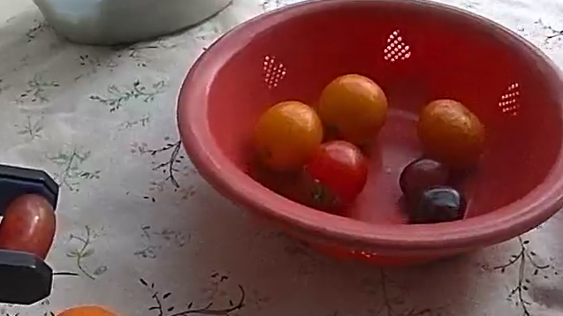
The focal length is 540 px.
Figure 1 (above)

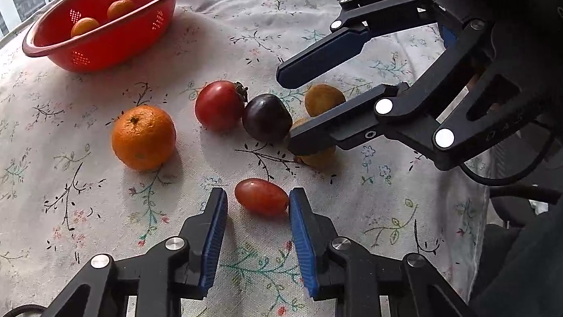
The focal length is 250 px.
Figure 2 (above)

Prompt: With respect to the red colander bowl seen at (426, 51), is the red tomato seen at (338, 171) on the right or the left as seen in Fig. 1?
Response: left

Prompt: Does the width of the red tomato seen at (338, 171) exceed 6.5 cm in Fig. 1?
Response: no

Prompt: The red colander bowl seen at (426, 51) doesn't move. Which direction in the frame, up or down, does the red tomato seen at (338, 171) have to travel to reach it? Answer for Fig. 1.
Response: up

